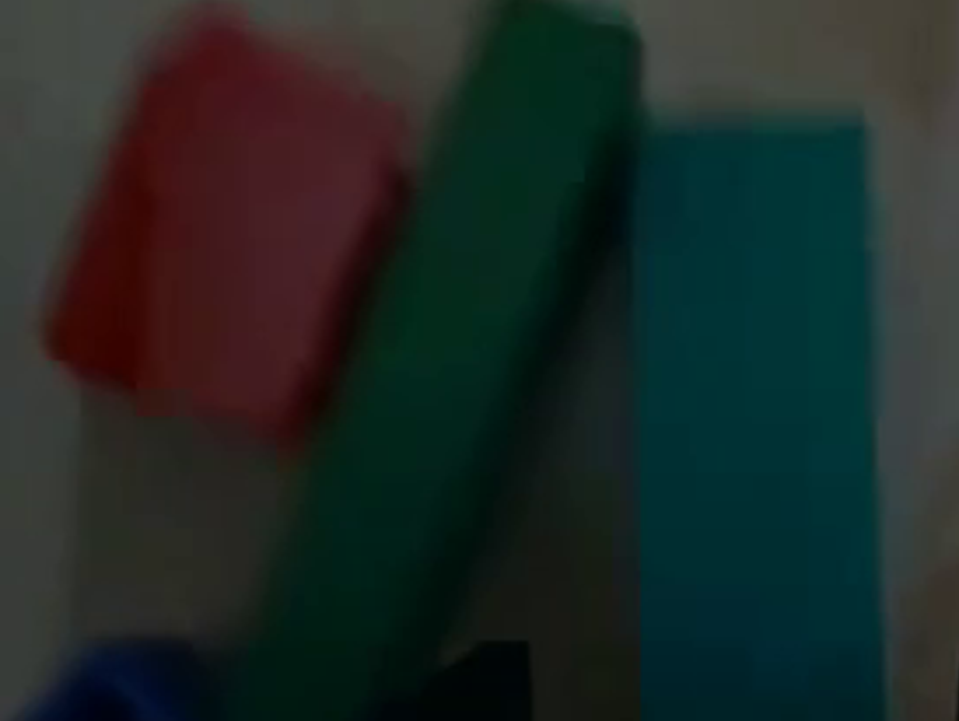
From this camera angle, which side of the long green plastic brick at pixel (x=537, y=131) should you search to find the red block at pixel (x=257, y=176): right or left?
Left.
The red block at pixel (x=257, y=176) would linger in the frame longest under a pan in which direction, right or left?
Left.
